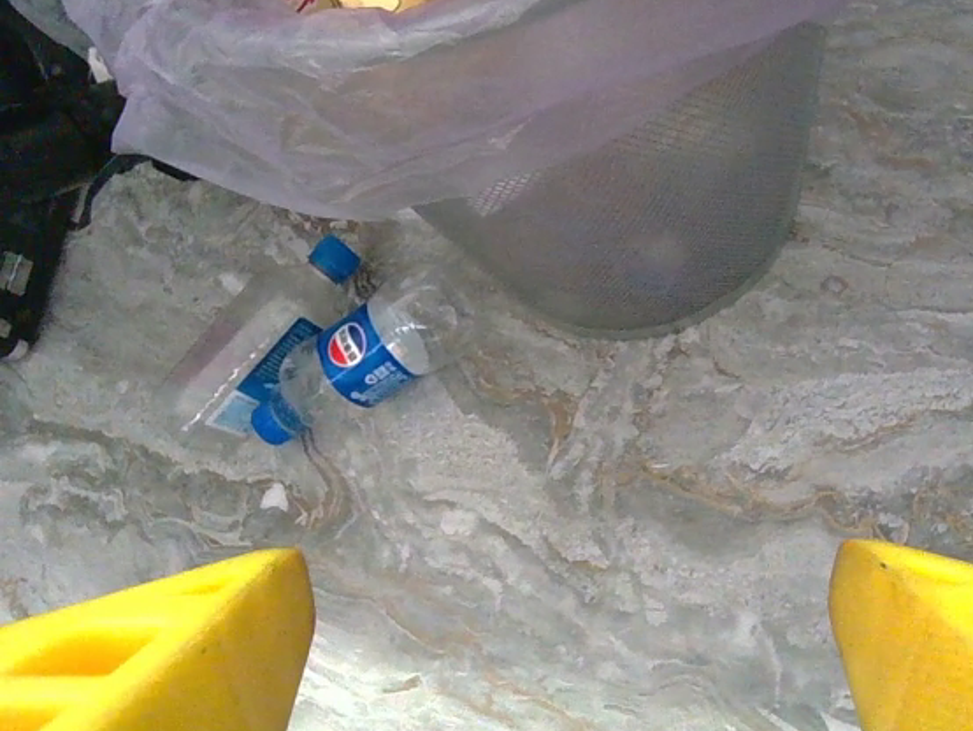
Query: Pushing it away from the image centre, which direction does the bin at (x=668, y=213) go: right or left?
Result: right
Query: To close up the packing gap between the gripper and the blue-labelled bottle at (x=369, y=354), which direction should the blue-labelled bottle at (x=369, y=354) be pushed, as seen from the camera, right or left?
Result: right
